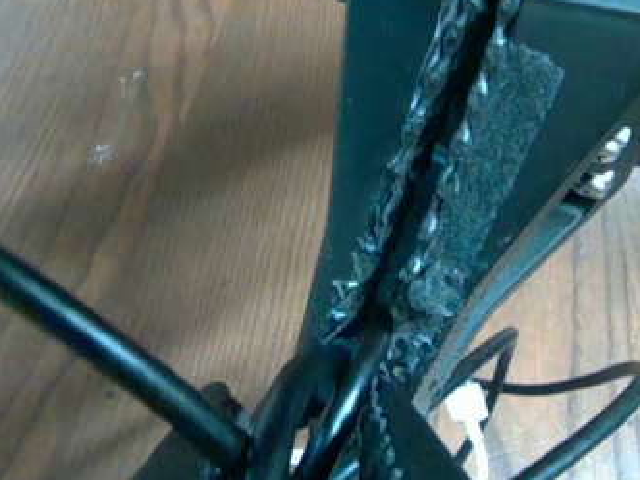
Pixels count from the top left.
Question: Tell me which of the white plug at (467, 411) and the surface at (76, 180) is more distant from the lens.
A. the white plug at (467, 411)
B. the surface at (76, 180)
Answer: B.

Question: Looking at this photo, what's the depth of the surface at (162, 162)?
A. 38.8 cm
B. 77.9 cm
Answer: A.

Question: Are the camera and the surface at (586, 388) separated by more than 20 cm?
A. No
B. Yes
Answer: B.

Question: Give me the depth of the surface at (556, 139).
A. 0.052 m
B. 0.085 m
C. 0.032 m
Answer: B.

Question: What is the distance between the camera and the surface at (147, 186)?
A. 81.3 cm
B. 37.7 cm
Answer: B.

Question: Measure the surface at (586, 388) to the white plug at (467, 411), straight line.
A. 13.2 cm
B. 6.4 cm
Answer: B.

